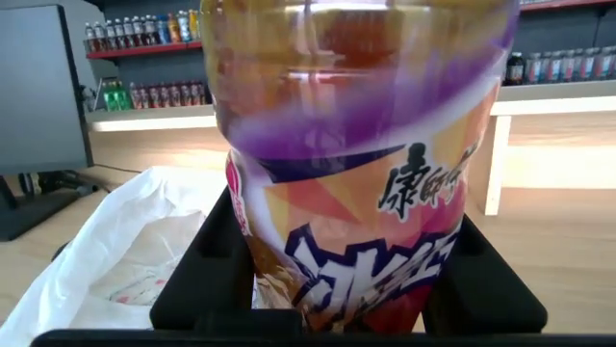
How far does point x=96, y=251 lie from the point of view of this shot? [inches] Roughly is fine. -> 16 inches, roughly.
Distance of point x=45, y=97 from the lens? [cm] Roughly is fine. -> About 58 centimetres from the camera.
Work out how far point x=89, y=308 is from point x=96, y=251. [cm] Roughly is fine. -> About 7 centimetres.
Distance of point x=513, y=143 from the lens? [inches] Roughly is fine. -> It's roughly 21 inches from the lens.
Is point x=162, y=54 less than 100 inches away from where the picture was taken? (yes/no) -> yes
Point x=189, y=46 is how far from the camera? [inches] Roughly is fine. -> It's 74 inches away.
